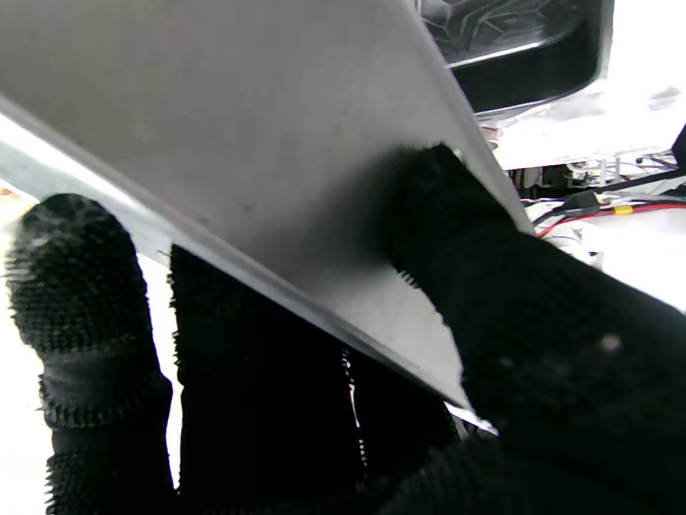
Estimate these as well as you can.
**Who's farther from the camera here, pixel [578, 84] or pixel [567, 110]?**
pixel [567, 110]

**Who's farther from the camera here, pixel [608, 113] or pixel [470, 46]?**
pixel [608, 113]

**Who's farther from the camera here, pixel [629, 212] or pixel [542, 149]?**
pixel [542, 149]

